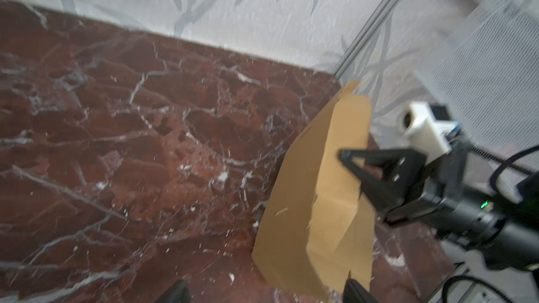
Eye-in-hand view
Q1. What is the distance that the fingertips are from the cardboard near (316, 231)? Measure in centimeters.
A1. Around 14.4 cm

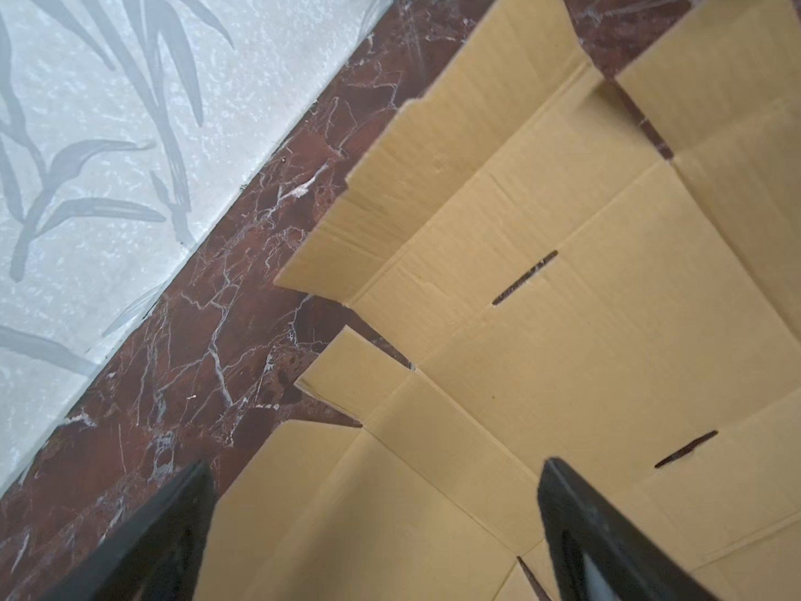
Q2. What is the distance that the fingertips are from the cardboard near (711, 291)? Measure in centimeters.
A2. Around 18.6 cm

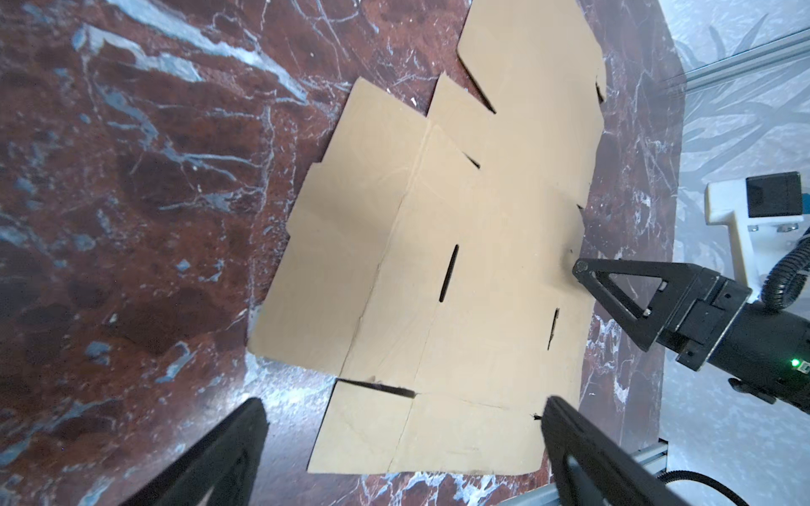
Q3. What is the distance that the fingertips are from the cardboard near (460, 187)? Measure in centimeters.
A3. Around 15.4 cm

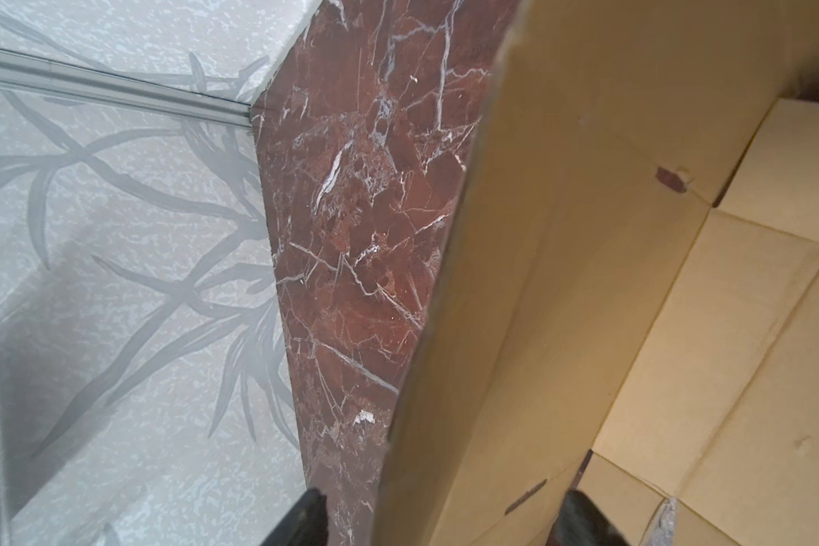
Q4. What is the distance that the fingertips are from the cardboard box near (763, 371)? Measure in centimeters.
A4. Around 18.9 cm

